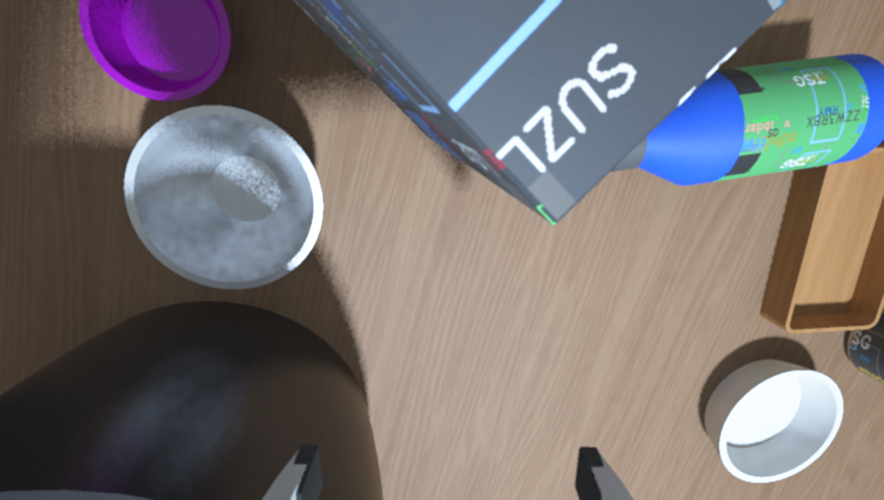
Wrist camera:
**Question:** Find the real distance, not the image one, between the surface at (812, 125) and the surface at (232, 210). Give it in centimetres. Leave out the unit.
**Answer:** 28.2

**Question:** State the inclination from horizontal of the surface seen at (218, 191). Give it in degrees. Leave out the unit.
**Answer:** 0

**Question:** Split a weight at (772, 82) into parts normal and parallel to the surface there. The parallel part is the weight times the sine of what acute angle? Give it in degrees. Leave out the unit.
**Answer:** 46

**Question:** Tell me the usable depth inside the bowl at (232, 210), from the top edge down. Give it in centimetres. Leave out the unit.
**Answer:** 3.3

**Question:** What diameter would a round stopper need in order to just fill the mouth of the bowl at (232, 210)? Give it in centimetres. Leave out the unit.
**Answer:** 7.6

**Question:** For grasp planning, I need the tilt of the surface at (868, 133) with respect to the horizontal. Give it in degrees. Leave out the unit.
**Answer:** 20

